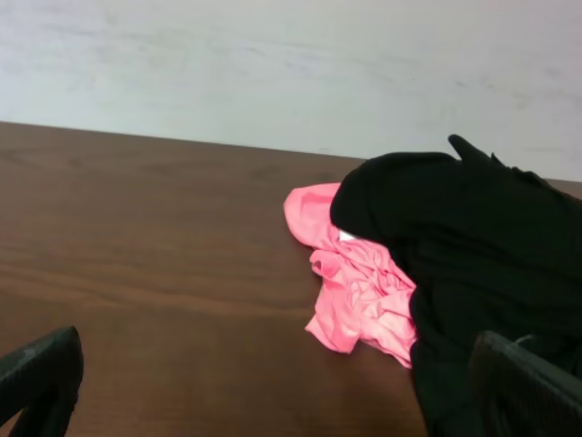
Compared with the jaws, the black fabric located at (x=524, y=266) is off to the right.
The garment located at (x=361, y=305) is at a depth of thirty-one centimetres.
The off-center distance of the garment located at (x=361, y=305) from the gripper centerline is seven centimetres to the right.
